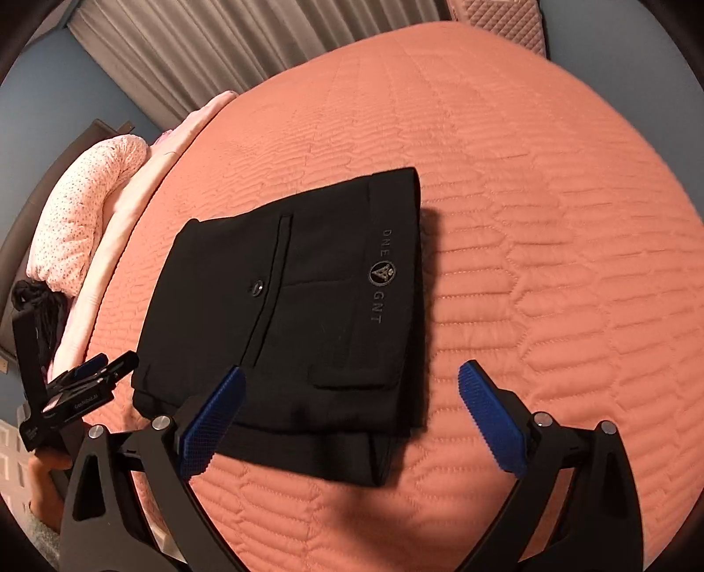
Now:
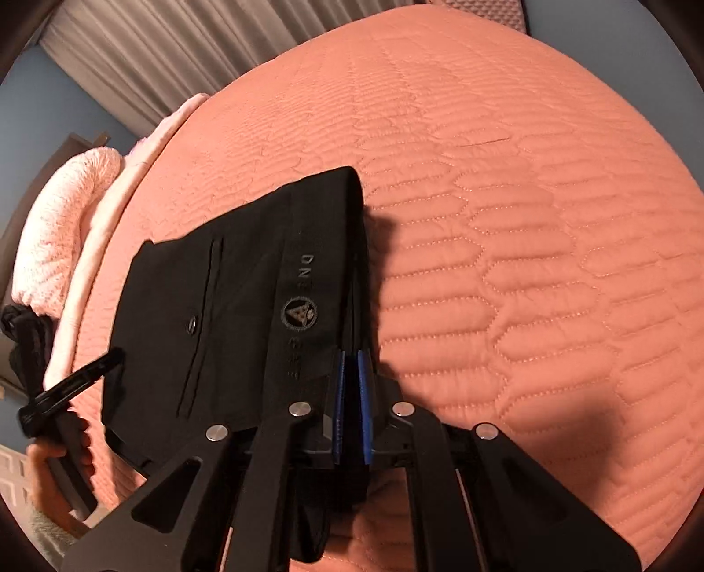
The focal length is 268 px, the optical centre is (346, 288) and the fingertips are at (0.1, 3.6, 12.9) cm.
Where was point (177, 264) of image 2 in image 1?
[237, 238]
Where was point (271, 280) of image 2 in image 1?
[350, 249]
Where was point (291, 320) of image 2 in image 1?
[375, 278]
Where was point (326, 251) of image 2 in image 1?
[402, 228]
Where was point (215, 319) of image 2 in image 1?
[286, 282]
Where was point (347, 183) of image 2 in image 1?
[413, 180]
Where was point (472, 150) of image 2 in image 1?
[498, 162]
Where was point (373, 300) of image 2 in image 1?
[424, 268]
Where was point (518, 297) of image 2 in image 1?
[532, 271]
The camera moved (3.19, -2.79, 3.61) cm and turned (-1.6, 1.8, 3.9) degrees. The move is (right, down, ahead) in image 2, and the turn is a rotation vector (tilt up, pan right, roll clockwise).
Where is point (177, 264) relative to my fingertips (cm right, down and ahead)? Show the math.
Same point in image 1: (237, 238)
Lens distortion: too large to triangulate
Depth by eye ≈ 19.0 cm
Right of the camera ≈ -14.0 cm
Down from the camera ≈ -2.0 cm
From the fingertips = (right, down, depth) - fingertips = (-14.0, -2.0, 19.0) - (0.1, 3.6, 12.9) = (-14.1, -5.6, 6.1) cm
Between the fingers? no
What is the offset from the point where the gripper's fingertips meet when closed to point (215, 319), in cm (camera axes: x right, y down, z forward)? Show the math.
Same point in image 1: (286, 282)
Lens distortion: too large to triangulate
Depth by eye ≈ 15.2 cm
Right of the camera ≈ -8.2 cm
Down from the camera ≈ 1.9 cm
From the fingertips = (right, down, depth) - fingertips = (-8.2, 1.9, 15.2) - (0.1, 3.6, 12.9) = (-8.3, -1.7, 2.3) cm
Between the fingers? no
